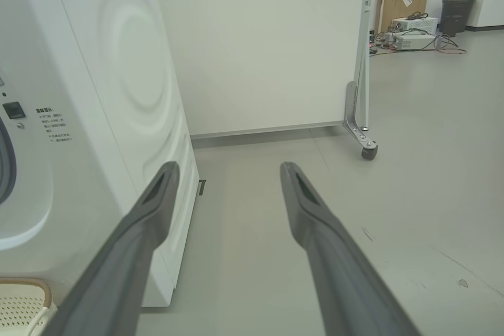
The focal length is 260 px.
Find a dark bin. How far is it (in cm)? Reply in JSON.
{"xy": [457, 6], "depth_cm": 266.8}
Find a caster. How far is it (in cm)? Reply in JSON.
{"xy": [368, 152], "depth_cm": 90.7}
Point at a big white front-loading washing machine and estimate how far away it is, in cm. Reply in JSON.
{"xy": [36, 126], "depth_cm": 32.6}
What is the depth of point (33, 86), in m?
0.296
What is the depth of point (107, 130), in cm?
36.8
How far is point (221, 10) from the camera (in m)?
0.849
